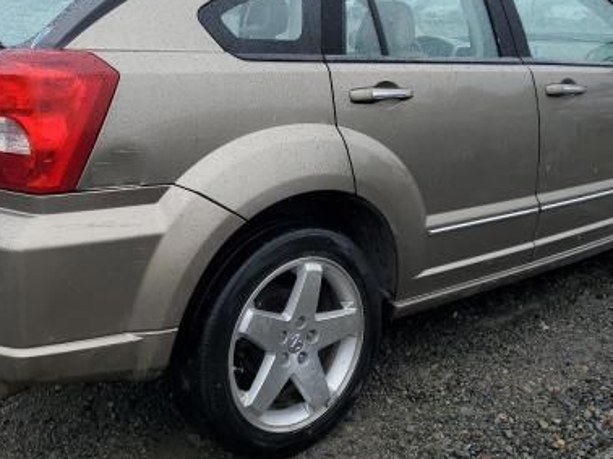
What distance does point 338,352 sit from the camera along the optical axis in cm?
297

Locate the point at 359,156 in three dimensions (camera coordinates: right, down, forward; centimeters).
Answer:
(17, -24, 279)

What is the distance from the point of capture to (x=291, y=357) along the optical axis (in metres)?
2.77

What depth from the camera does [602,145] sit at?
3796 millimetres

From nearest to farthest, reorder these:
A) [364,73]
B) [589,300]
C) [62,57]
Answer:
[62,57] < [364,73] < [589,300]

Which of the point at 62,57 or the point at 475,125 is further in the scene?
the point at 475,125

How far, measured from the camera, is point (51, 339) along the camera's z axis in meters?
2.32

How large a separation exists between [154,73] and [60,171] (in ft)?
1.26

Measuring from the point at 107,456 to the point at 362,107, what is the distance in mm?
1448

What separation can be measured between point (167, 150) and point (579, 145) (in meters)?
2.04

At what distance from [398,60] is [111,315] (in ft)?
4.45

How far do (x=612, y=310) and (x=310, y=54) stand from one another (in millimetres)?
2192

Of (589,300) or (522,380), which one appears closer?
(522,380)

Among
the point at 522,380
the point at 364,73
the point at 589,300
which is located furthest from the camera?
the point at 589,300

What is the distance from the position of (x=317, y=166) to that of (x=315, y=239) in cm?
24

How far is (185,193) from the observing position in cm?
241

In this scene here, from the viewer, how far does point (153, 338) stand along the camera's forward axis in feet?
8.00

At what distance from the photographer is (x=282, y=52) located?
106 inches

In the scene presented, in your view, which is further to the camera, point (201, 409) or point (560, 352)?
point (560, 352)

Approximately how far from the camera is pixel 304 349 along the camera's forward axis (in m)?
2.80

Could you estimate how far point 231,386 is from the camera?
2.61 meters

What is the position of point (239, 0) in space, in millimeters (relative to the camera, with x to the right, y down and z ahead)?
(-212, -721, 2636)

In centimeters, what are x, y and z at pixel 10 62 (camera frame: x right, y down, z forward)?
(-81, -46, 230)
